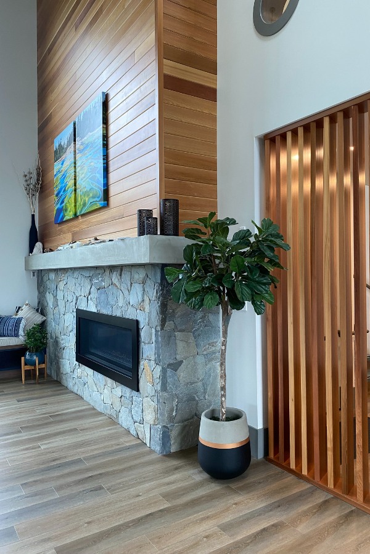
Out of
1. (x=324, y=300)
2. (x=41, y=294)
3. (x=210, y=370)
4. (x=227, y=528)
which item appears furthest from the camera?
(x=41, y=294)

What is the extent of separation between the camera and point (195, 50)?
3053mm

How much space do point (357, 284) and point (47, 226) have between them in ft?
13.9

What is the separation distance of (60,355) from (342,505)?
3.49 metres

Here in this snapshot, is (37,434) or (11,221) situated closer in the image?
(37,434)

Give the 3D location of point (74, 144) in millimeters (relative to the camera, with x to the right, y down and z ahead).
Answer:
(-1134, -1363, 4375)

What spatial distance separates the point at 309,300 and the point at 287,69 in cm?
142

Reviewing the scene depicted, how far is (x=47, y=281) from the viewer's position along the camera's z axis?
5367 mm

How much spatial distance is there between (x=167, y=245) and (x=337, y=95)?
1.32 meters

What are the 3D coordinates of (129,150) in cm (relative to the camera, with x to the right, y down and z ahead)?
(-43, -98, 329)

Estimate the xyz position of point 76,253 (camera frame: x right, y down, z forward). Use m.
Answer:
(-0.97, -0.21, 3.81)

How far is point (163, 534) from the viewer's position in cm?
203

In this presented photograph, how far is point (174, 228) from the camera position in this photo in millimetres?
2842

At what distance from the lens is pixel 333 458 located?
95.1 inches

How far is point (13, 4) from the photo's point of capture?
18.8 ft

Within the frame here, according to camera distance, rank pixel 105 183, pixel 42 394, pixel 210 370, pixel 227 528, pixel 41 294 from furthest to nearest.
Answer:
pixel 41 294 > pixel 42 394 > pixel 105 183 > pixel 210 370 > pixel 227 528

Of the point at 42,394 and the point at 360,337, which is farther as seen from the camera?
the point at 42,394

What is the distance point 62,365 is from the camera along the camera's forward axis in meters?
4.85

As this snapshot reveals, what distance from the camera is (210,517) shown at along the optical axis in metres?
2.17

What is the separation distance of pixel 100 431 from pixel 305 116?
2.71 meters

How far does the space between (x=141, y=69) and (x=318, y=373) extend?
2.43 m

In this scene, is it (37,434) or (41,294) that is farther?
(41,294)

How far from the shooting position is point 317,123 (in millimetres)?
2500
